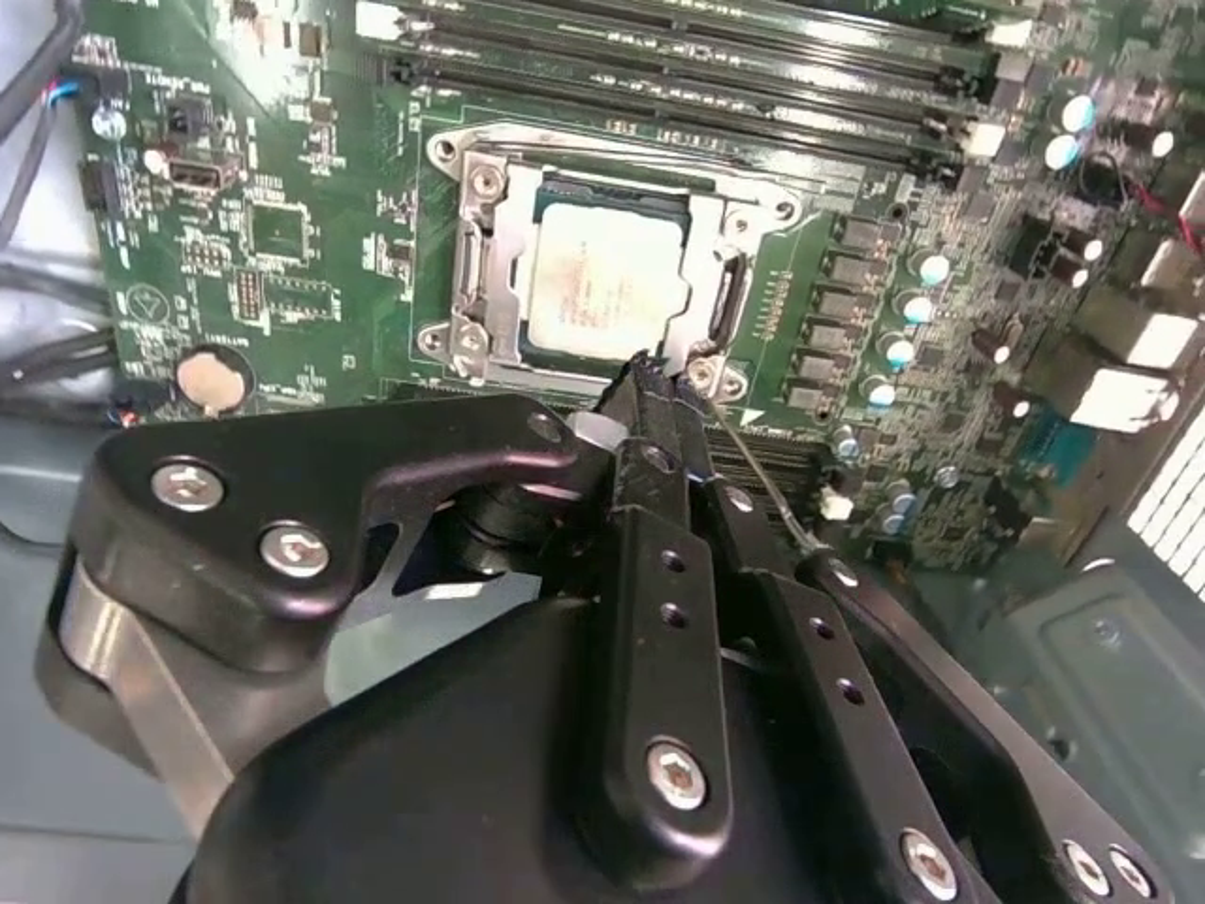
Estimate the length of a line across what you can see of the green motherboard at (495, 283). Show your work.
Physical span ≈ 30.5 cm
Opposite edges: (110, 283), (1187, 283)
Span in the image = 1187 - 110 = 1077 px
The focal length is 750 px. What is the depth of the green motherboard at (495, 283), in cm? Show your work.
Depth = focal length * physical span / span in the image = 750 * 30.5 / 1077 = 21.2 cm
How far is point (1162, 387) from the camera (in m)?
0.205
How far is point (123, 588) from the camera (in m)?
0.067
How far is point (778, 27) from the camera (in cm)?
18.2
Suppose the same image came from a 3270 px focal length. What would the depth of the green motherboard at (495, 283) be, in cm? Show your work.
Depth = focal length * physical span / span in the image = 3270 * 30.5 / 1077 = 92.6 cm
